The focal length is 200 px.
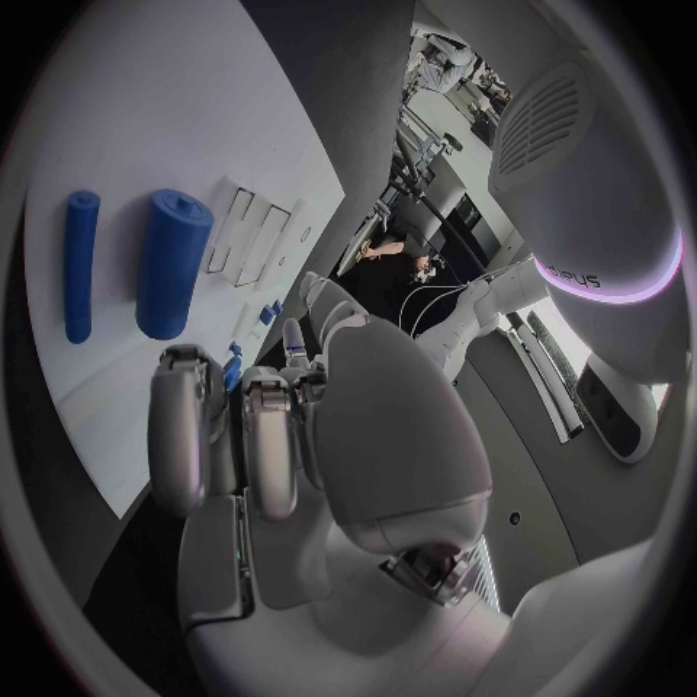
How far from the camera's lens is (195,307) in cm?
13.9

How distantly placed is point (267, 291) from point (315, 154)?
6.62 inches

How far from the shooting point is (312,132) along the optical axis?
13.6 cm

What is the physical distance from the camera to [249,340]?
0.326 metres

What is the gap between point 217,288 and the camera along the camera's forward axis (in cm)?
15.6

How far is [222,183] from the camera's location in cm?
9.6

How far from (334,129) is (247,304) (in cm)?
19.8

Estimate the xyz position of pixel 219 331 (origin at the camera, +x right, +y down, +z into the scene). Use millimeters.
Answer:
(-144, -15, 206)

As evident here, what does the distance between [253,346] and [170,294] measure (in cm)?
31.6

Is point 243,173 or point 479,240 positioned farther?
point 479,240

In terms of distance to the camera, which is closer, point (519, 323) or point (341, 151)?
point (341, 151)

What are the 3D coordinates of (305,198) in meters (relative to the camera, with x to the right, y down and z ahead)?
(-0.043, -0.142, 0.206)

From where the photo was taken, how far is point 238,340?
0.275 m

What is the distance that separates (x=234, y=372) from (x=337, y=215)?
0.336m

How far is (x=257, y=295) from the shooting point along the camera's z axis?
25.3cm

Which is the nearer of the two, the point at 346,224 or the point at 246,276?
the point at 246,276

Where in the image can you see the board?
[131, 118]

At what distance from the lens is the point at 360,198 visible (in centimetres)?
47.0
